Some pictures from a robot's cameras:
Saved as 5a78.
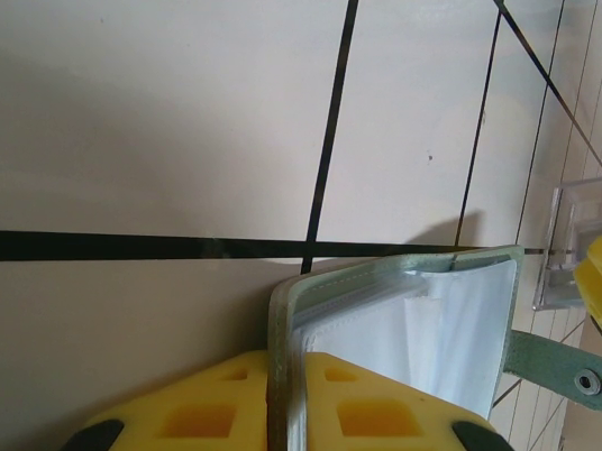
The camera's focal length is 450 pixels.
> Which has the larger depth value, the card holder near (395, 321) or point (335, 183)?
the card holder near (395, 321)
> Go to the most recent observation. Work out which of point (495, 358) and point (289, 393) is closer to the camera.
point (289, 393)
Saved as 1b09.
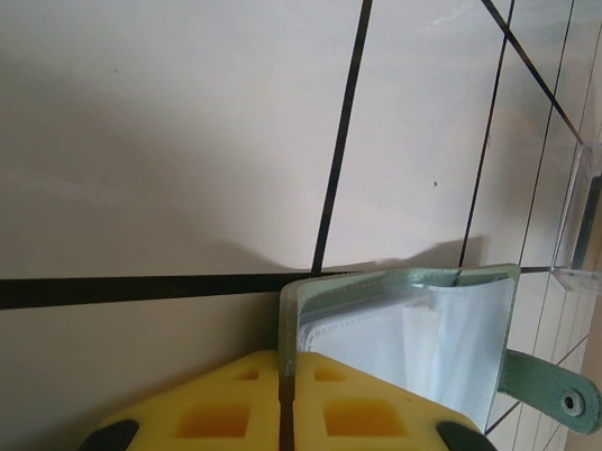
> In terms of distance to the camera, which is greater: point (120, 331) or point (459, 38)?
point (459, 38)
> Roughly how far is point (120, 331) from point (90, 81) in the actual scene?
38 millimetres
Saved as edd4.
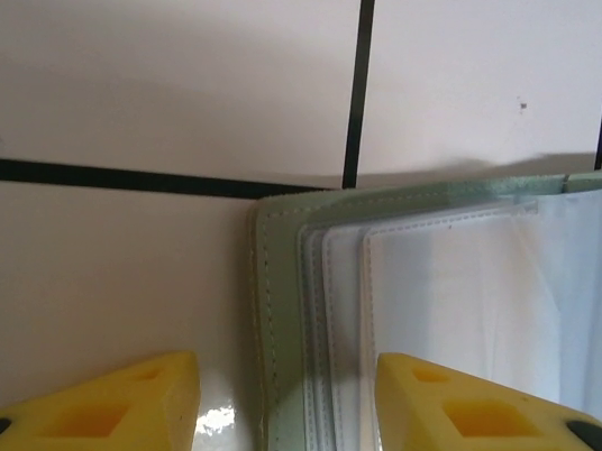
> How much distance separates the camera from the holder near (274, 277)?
93 millimetres
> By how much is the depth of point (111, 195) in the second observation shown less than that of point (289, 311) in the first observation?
27 millimetres
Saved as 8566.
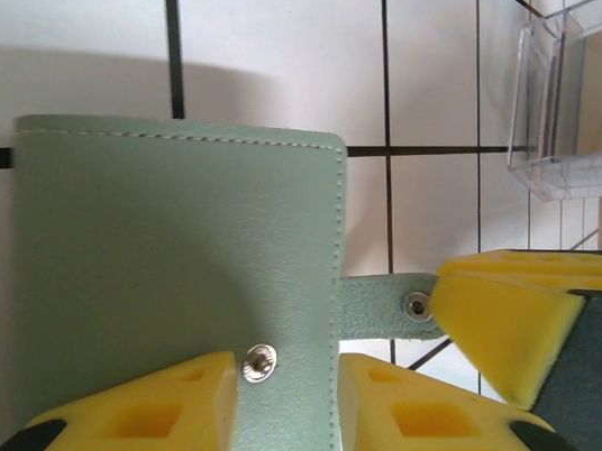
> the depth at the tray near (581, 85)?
286 millimetres
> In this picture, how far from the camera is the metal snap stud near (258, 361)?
99 millimetres
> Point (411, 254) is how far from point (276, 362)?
118 millimetres
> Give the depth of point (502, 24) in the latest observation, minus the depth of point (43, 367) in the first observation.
217 millimetres
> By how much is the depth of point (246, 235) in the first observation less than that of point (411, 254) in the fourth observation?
116 millimetres
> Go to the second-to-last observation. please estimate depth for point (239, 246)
96 millimetres
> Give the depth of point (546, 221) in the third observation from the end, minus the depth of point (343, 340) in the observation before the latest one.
201 millimetres
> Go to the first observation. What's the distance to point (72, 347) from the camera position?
64 millimetres
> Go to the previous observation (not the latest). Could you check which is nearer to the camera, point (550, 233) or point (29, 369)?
point (29, 369)
